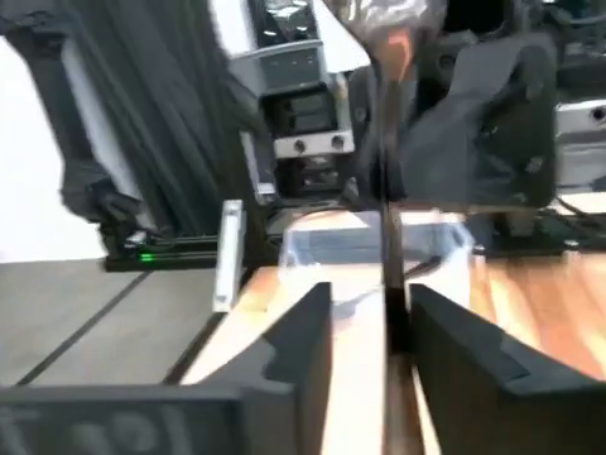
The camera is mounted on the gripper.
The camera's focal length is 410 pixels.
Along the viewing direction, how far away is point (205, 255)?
Roughly 645 mm.

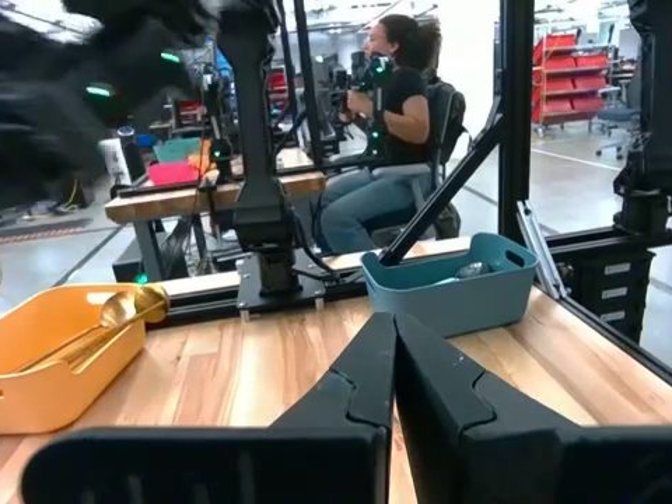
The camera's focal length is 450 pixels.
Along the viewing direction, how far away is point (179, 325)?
Roughly 655 mm.

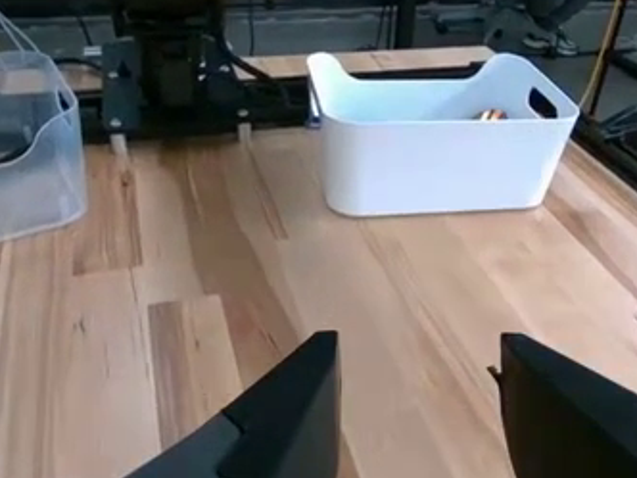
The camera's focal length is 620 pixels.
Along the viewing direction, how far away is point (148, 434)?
Roughly 313 mm.

